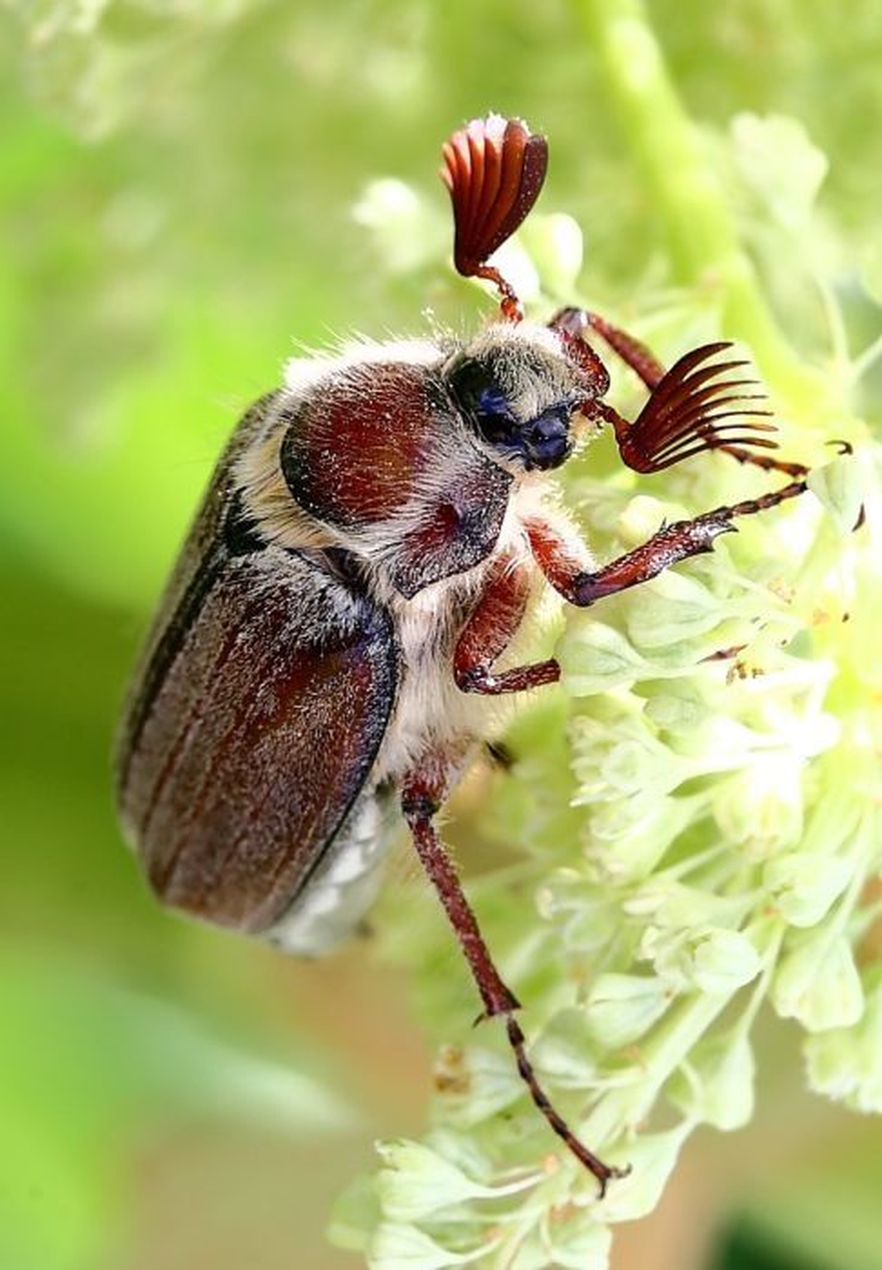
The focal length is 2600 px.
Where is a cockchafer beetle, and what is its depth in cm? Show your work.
Position in the image: (394, 594)
Endpoints: (213, 920), (547, 151)
Apparent size = sqrt((547 - 213)^2 + (920 - 151)^2) = 838 px
Real size ≈ 3.3 cm
Depth = focal length * real size / apparent size = 2600 * 3.3 / 838 = 10.2 cm
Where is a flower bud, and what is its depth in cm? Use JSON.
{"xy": [420, 1182], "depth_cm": 9.1}
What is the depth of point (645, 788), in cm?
8.9
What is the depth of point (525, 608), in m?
0.100
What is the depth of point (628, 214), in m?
0.107
